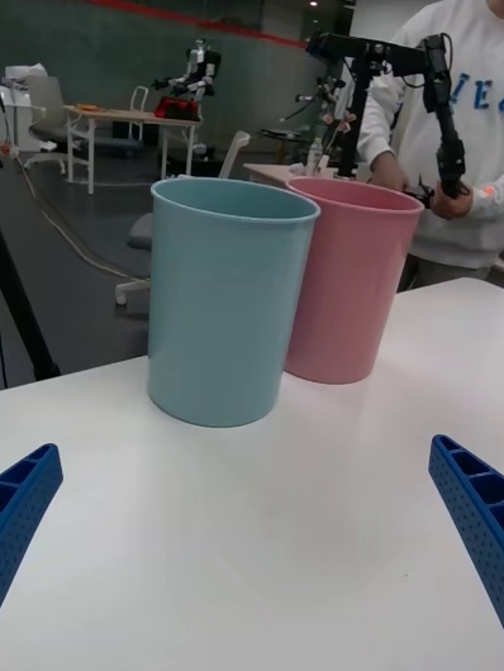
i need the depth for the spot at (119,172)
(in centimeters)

About 461.2 cm.

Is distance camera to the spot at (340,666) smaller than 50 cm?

Yes.

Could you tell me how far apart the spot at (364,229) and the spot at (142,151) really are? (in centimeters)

About 483.7 cm.

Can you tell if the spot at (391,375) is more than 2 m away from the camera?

No.

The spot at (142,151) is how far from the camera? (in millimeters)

About 4829 mm.

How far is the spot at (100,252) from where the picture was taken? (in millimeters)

About 2925 mm.

